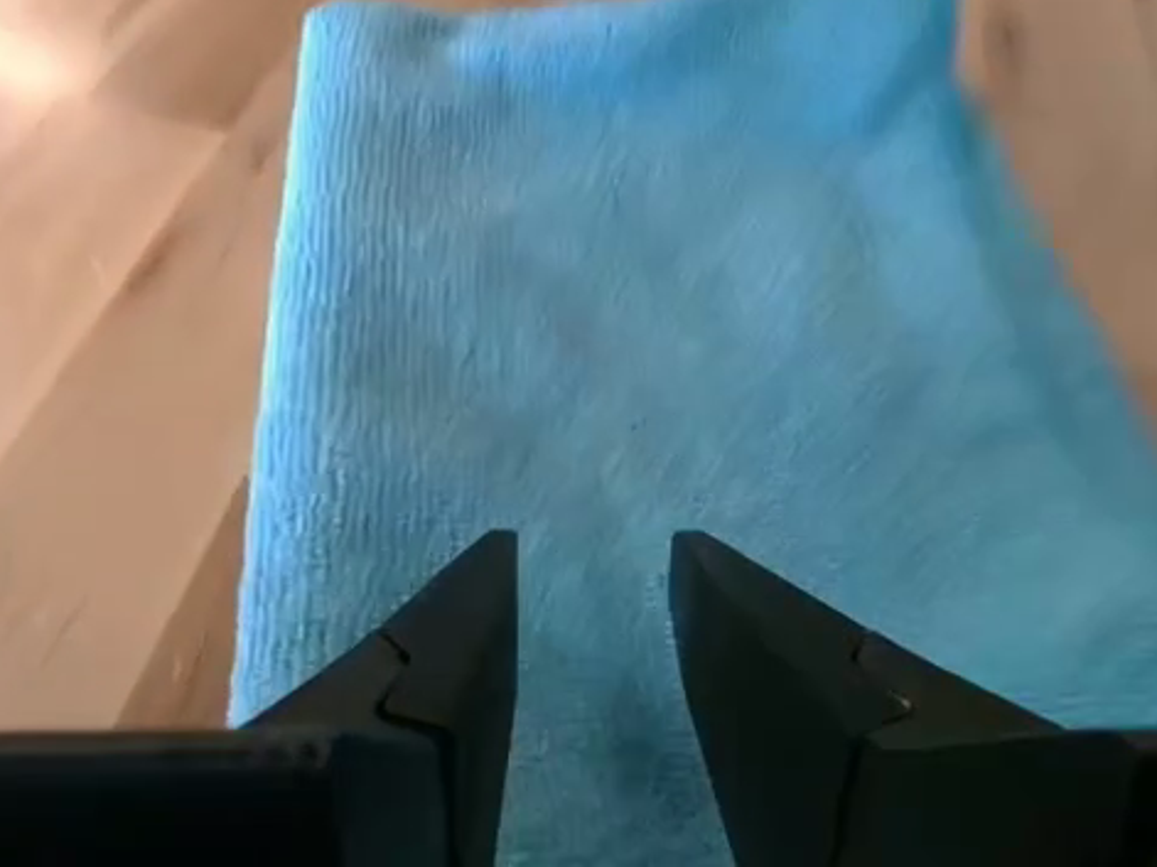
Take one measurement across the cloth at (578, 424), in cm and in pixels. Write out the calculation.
Physical size ≈ 17.0 cm
Edge pixels: (256, 424), (1141, 424)
Size in pixels = 1141 − 256 = 885 px
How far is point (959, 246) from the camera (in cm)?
17.1
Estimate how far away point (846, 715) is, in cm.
6.1
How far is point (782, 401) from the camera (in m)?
0.15
